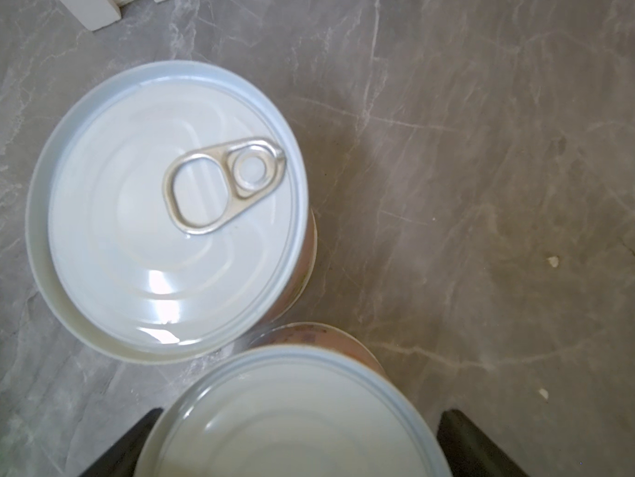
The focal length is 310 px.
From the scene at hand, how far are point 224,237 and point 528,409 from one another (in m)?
0.134

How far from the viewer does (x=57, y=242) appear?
7.9 centimetres

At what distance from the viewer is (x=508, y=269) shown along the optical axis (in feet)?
0.447

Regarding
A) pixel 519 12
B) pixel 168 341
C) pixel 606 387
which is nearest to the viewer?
pixel 168 341

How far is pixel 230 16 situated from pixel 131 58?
5.4 centimetres

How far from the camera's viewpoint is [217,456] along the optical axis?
67 millimetres

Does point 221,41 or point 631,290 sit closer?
point 631,290

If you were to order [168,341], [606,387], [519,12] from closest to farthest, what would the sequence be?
[168,341] < [606,387] < [519,12]

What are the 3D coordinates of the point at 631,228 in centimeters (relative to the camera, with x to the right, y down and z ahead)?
(13.0, -0.4, 13.8)

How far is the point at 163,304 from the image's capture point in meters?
0.076

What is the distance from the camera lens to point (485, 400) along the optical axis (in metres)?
0.128

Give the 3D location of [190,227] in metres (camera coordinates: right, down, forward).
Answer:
(-0.033, -0.003, 0.079)

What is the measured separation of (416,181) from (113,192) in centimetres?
11.7

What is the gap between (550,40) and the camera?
0.151 metres

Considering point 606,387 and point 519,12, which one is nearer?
point 606,387

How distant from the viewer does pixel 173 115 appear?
0.273 feet

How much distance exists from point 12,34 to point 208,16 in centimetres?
10.6

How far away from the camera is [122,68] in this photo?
15.4cm

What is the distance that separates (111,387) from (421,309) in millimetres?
139

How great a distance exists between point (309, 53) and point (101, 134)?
105mm

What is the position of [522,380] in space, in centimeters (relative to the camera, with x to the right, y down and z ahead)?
(8.2, 5.3, 12.9)

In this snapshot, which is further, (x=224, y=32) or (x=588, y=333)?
(x=224, y=32)

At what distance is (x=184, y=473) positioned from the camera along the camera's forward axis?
66 mm
